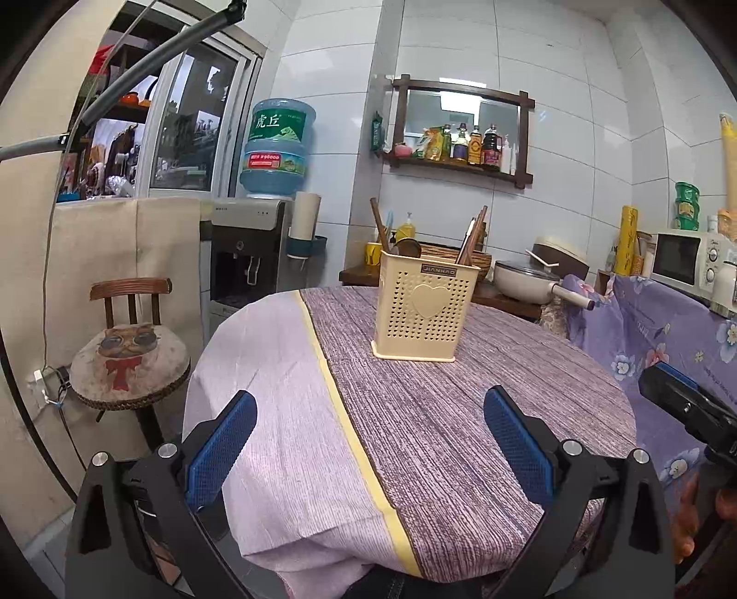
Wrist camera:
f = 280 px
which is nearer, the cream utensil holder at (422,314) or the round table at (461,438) The round table.
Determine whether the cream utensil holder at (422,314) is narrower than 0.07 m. No.
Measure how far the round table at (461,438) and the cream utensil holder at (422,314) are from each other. About 18.9 cm.
